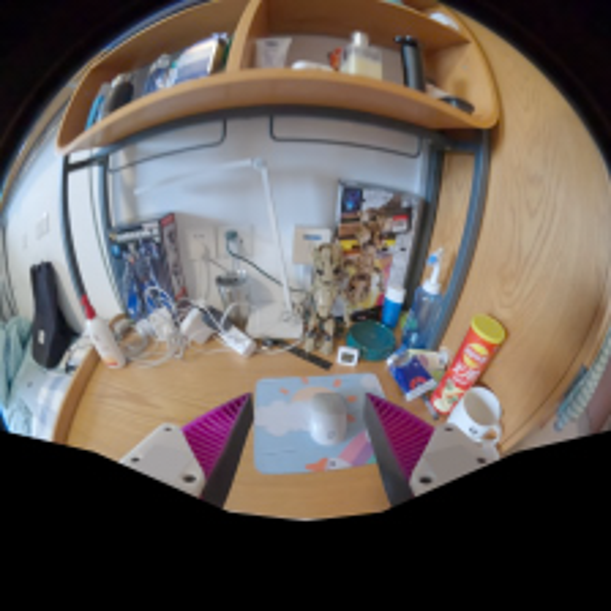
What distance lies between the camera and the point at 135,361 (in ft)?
1.557

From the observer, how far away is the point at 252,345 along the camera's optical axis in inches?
20.38

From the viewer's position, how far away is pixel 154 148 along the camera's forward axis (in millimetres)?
408

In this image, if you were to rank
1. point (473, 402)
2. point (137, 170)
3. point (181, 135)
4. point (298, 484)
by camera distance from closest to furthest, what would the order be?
point (298, 484) < point (473, 402) < point (181, 135) < point (137, 170)

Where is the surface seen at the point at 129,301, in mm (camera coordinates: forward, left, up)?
(553, 513, 10)

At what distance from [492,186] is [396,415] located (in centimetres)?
45.2

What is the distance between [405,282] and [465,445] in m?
0.573

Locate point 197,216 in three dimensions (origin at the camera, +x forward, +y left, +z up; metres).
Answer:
(0.531, 0.274, 0.222)

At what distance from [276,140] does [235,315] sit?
436 mm

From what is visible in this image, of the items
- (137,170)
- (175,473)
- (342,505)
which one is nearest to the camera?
(175,473)

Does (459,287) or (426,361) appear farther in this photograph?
(426,361)

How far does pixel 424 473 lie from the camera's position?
0.206ft

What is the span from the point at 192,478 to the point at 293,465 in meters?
0.326

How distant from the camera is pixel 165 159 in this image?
0.435 m

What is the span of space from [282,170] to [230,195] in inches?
5.41

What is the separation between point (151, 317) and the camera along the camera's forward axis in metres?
0.538

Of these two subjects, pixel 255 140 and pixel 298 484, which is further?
pixel 255 140

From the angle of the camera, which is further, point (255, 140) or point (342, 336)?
point (342, 336)

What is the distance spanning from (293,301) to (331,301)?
11.5 centimetres

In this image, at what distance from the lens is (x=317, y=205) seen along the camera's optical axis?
547 mm

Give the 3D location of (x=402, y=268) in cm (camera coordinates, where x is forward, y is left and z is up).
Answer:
(57.0, -24.5, 9.2)

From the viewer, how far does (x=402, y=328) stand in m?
0.608

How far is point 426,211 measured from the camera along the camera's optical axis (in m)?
0.510
